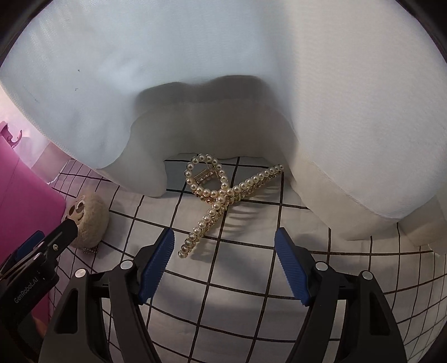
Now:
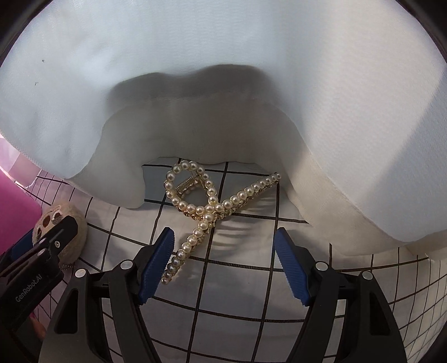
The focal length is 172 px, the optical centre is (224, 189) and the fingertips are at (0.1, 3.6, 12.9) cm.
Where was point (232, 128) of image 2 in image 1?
[240, 128]
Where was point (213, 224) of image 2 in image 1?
[225, 208]
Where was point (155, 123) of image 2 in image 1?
[176, 124]
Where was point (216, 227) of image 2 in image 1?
[228, 211]
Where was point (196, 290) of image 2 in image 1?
[208, 266]
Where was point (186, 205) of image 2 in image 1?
[203, 189]
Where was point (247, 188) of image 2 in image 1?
[254, 176]
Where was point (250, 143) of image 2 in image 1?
[256, 139]
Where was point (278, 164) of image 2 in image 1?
[281, 157]
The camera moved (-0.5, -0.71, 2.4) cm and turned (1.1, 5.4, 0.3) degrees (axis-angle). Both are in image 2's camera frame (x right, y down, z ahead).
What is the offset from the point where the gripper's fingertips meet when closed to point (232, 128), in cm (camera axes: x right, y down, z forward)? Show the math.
Same point in image 1: (240, 128)
Lens distortion: small
Corrected for the turn = (240, 128) rotated by (-1.1, -5.4, -0.3) degrees = (223, 132)
Parallax in x = 223 - 232 = -9 px, too small to triangulate
Depth ≈ 11.2 cm
Right of the camera ≈ 0.5 cm
Down from the camera ≈ -4.2 cm
Offset = (right, down, depth) - fingertips = (0.5, -4.2, 11.2) - (0.1, 3.6, 12.9) = (0.4, -7.8, -1.7) cm
Between the fingers? no
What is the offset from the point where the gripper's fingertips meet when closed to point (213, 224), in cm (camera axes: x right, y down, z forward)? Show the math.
Same point in image 1: (225, 208)
Lens distortion: small
Corrected for the turn = (225, 208) rotated by (-1.1, -5.4, -0.3) degrees = (209, 211)
Parallax in y = 211 - 224 = -13 px
Pixels from centre = 211 - 189 = 22 px
Depth = (focal length * move down - pixels from centre * move ahead) / parallax = (172 * (-0.71) - 22 * 2.4) / (-13) = (-122.12 - 52.8) / (-13) = -174.92 / (-13) = 13.5 cm
Right of the camera = (x - centre x) * depth / focal length = (213 - 224) * 13.5 / 172 = -0.9 cm
Down from the camera = (y - centre y) * depth / focal length = (224 - 189) * 13.5 / 172 = 2.7 cm
Offset = (right, down, depth) - fingertips = (-0.9, 2.7, 13.5) - (0.1, 3.6, 12.9) = (-1.0, -0.9, 0.6) cm
Between the fingers? maybe
